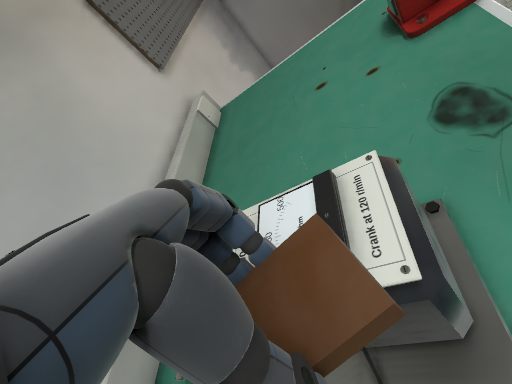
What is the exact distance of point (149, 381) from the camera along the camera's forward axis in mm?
442

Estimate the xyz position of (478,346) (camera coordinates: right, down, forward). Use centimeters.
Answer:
(18.4, 12.8, 22.5)

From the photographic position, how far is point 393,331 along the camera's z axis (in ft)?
0.716

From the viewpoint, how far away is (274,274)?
0.476 ft

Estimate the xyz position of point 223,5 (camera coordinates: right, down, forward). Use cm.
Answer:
(-19.2, -110.0, 160.3)

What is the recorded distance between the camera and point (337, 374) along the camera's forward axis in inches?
11.00

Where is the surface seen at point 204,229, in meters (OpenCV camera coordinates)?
(-0.026, 0.019, 0.139)

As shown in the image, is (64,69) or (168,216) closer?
(168,216)

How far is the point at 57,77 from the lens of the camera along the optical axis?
590mm

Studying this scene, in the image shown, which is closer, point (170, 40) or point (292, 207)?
point (292, 207)

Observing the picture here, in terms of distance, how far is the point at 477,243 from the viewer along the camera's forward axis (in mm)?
272

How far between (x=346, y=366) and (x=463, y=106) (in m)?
0.356

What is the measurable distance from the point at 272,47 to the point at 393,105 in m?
1.549

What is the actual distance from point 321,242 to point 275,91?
2.288 ft

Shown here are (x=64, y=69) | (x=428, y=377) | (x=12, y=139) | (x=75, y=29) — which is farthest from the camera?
(x=75, y=29)

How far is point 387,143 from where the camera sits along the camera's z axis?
16.21 inches

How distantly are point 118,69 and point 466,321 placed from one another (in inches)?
34.33

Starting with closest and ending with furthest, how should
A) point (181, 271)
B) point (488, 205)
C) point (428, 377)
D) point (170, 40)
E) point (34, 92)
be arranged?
point (181, 271), point (428, 377), point (488, 205), point (34, 92), point (170, 40)

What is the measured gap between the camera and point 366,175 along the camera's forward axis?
0.224 metres

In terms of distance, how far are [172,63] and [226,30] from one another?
700 millimetres

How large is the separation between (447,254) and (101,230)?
31.6 centimetres

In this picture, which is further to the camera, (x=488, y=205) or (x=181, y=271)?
(x=488, y=205)

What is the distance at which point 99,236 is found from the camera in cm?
6.2
